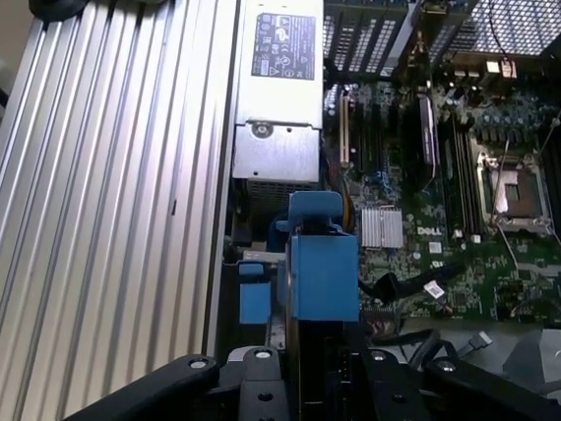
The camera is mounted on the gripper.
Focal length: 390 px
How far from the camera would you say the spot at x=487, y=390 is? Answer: about 9.3 cm
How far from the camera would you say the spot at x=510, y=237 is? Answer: about 42.2 cm
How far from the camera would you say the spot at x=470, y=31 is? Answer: about 42.0 cm
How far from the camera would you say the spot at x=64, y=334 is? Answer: about 39.7 cm
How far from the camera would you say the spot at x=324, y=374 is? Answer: about 11.6 cm
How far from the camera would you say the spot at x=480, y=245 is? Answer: about 42.0 cm
